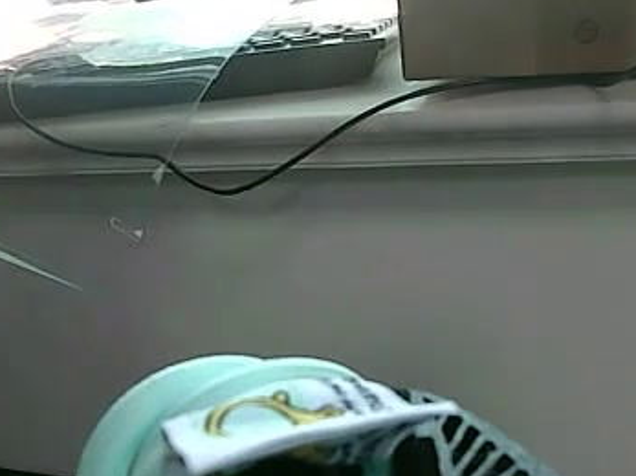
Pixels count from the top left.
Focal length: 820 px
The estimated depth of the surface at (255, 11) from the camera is 0.474 m.
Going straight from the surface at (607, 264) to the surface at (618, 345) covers 0.044 m.
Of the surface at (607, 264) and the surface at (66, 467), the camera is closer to the surface at (607, 264).
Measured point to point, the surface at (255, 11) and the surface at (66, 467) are 0.341 m apart.
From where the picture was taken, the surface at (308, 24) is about 0.461 m away.
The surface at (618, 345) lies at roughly 0.380 m from the camera.
